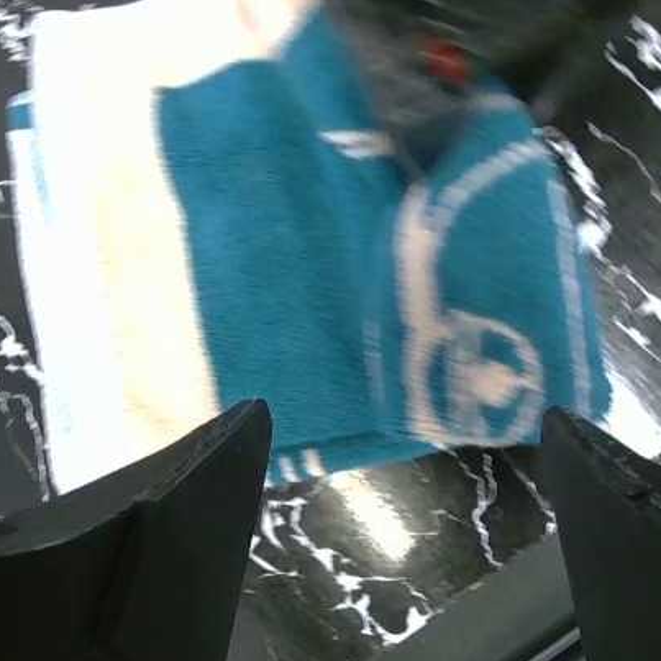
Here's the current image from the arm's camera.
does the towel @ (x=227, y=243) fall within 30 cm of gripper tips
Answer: yes
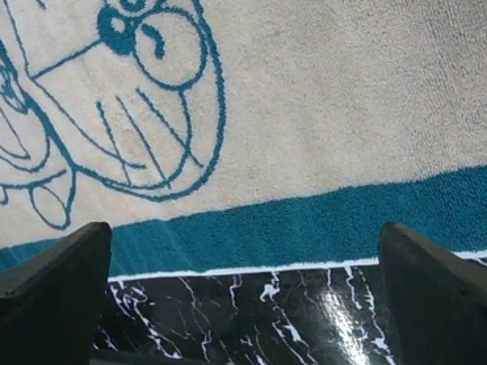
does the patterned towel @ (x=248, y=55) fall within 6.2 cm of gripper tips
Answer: no
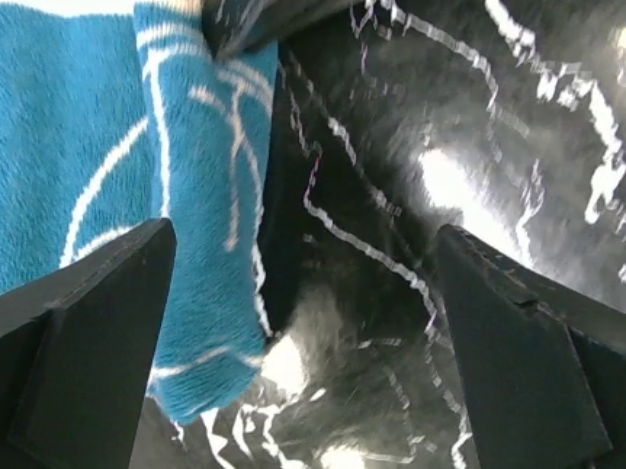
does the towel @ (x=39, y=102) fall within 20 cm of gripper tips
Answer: yes
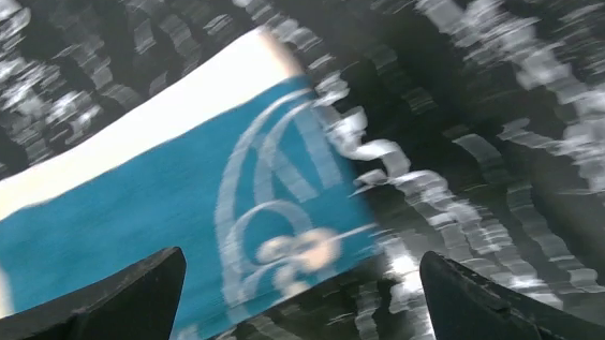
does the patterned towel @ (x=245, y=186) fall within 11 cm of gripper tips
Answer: no
